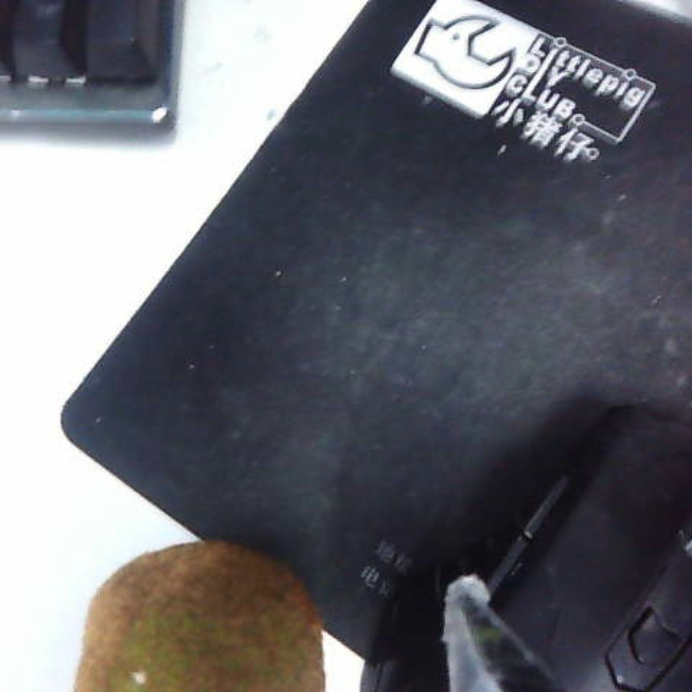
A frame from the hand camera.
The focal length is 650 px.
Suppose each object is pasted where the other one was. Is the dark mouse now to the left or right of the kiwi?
left

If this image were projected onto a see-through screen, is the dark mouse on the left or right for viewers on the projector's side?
right

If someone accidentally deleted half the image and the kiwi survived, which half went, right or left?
right

